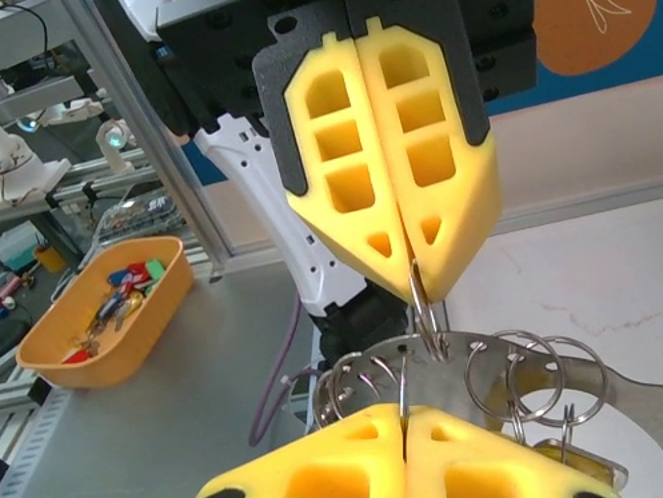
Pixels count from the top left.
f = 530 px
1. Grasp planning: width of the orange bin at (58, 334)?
About 25.2 cm.
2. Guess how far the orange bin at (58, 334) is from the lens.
About 73.2 cm.
